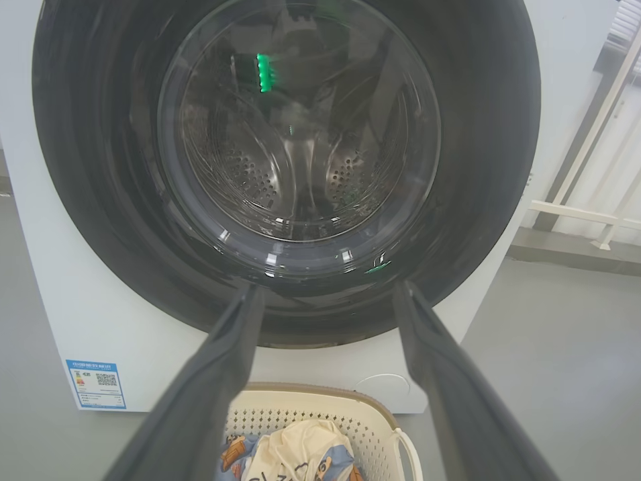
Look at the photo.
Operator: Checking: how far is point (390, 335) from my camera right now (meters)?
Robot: 0.497 m.
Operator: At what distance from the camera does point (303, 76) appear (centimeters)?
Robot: 36.3 cm.
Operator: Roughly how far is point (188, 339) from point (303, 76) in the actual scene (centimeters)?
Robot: 37.0 cm.
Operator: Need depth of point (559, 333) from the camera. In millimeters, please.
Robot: 971 mm.
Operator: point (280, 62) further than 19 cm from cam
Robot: Yes.
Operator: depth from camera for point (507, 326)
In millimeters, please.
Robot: 961 mm.
